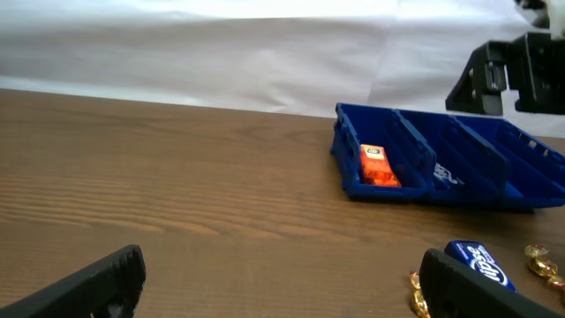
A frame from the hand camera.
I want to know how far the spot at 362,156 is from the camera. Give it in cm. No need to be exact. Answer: It's roughly 41 cm from the lens.
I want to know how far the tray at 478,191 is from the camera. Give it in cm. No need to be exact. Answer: It's roughly 40 cm from the lens.
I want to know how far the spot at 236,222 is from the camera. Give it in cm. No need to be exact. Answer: It's roughly 34 cm from the lens.
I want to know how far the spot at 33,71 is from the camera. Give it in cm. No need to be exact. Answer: It's roughly 58 cm from the lens.
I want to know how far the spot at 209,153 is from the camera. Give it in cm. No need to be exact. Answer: It's roughly 46 cm from the lens.
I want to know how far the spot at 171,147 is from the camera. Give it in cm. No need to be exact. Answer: It's roughly 46 cm from the lens.
